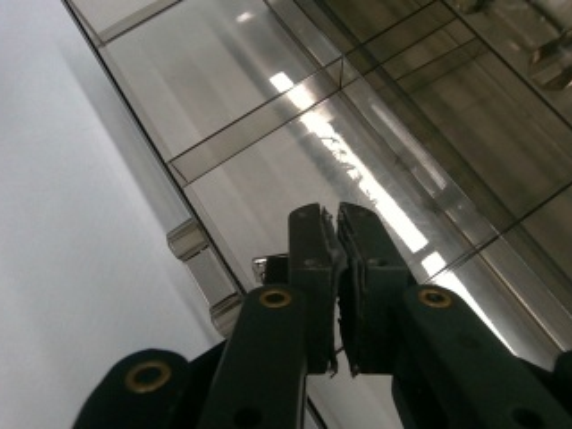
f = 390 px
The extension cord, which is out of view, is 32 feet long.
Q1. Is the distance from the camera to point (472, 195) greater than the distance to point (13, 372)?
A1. yes

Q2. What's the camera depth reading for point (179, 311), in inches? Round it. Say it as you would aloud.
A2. six inches

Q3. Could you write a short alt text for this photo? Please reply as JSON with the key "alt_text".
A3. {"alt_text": "A black robotic gripper reaching over a clear, divided container on a pale surface"}

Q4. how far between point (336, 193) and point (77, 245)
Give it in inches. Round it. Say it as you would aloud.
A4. four inches

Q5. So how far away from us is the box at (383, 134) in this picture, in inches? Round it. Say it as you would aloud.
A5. seven inches

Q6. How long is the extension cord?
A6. The extension cord is 32 feet long.

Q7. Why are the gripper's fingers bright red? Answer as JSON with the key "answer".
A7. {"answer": "The gripper's fingers aren't red; they are black."}

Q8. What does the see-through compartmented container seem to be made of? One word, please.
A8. Plastic

